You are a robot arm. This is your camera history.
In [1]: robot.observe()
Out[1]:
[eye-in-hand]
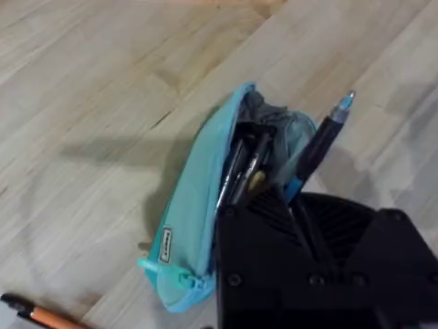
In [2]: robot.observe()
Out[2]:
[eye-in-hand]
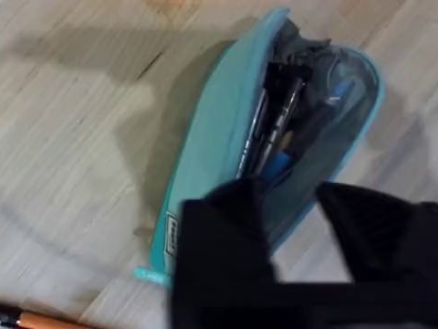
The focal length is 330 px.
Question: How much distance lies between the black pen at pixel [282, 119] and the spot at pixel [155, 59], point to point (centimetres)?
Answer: Approximately 11.1 cm.

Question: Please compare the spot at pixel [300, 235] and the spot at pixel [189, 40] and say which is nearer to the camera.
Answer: The spot at pixel [189, 40] sits closer.

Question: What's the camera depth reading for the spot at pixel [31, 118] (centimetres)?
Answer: Estimated at 24.8 cm.

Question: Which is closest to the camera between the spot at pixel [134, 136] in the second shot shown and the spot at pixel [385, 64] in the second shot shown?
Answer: The spot at pixel [134, 136] in the second shot shown is nearer the lens.

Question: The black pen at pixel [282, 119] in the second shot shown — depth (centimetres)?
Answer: Estimated at 25.2 cm.

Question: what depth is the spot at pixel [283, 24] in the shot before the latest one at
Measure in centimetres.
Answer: Around 41.8 cm.

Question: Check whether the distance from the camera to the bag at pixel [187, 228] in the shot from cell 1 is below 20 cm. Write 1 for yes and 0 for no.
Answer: 0

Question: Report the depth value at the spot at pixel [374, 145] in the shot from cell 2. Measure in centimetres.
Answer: 33.2 cm or so.

